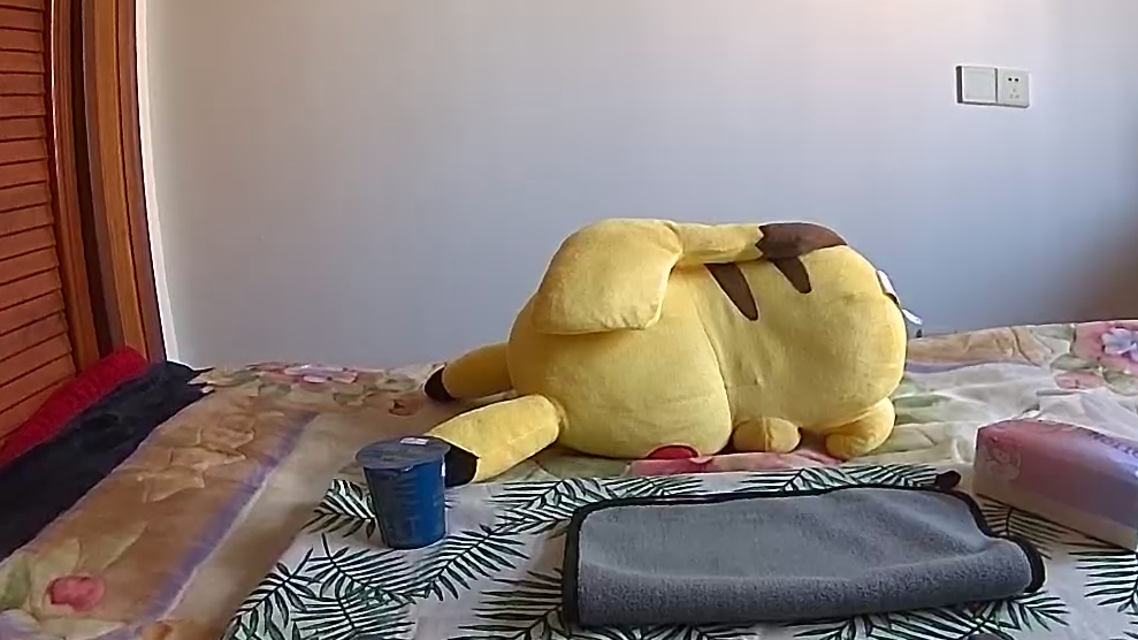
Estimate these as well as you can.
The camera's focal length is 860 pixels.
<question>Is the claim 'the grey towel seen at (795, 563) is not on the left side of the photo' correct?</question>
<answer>yes</answer>
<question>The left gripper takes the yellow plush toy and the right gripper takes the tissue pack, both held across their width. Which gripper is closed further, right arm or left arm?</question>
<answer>right arm</answer>
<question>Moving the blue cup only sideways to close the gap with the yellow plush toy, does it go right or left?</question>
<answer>right</answer>
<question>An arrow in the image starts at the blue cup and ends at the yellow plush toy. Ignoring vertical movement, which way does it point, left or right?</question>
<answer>right</answer>
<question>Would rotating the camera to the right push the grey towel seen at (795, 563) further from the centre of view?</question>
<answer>no</answer>
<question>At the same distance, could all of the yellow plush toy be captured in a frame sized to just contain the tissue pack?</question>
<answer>no</answer>
